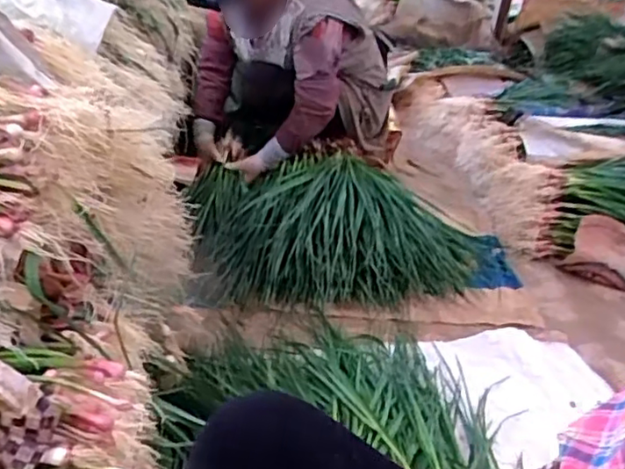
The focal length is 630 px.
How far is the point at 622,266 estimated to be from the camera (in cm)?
155.5

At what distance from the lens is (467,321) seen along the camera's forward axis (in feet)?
4.482

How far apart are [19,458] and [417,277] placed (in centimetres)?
98.4

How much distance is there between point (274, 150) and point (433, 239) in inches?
18.98

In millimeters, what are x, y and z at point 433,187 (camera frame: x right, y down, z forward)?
(384, -149, 2003)

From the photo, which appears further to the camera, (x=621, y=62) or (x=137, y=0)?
(x=621, y=62)

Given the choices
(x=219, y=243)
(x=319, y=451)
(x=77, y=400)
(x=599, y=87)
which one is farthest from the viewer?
(x=599, y=87)

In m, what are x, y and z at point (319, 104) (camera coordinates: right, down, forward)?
(0.017, -0.333, 1.614)

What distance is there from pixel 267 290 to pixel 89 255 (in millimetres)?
707

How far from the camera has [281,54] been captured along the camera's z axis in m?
1.561

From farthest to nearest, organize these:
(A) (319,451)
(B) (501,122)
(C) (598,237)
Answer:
(B) (501,122) → (C) (598,237) → (A) (319,451)

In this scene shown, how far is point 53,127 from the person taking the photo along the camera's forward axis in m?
0.598

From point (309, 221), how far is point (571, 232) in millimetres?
718

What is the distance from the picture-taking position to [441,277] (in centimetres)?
142.1

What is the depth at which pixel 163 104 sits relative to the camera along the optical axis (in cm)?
96.6

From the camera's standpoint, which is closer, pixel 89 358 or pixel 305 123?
pixel 89 358

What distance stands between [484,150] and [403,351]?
0.884 meters

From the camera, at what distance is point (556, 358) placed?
128.6 centimetres

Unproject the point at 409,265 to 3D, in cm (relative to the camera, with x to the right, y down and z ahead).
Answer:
(21.3, 6.8, 137.9)

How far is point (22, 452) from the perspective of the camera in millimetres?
546

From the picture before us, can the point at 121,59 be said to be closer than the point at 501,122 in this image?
Yes

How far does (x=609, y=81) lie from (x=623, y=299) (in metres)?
1.136

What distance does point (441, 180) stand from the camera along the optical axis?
2.050 meters
